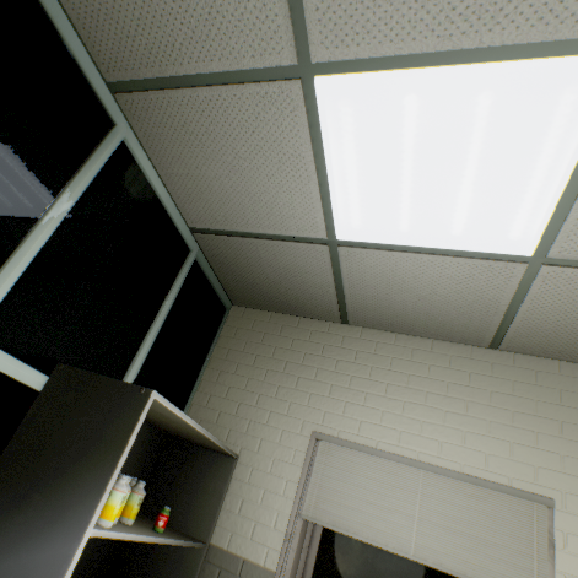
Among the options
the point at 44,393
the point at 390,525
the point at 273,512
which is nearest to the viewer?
the point at 44,393

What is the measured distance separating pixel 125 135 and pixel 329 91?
1.09m

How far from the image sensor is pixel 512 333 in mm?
2578

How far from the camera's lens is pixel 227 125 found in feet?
5.97

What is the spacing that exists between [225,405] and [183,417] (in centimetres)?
115

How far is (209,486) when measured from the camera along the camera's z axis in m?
2.44

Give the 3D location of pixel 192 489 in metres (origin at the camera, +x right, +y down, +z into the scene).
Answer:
(-0.62, 1.27, 2.44)

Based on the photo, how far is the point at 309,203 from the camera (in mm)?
2098

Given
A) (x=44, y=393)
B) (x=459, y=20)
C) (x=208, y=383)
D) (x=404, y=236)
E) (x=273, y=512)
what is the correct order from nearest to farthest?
1. (x=459, y=20)
2. (x=44, y=393)
3. (x=404, y=236)
4. (x=273, y=512)
5. (x=208, y=383)

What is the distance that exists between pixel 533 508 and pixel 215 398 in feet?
6.72

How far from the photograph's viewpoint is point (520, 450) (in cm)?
245

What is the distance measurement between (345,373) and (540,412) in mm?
1193

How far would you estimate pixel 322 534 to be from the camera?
2520 mm

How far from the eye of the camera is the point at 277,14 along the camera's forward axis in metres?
1.37

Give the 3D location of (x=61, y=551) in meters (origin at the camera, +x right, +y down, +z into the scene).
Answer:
(-0.78, 0.90, 1.27)

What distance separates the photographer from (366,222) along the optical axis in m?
2.11

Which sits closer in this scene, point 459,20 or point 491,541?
point 459,20

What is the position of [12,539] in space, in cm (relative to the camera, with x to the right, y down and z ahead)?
(-99, 90, 132)

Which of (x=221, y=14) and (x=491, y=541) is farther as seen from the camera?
(x=491, y=541)

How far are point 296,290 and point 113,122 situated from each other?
5.23 feet

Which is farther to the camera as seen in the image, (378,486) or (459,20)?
(378,486)

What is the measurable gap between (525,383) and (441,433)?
25.3 inches

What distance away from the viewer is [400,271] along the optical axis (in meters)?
2.37
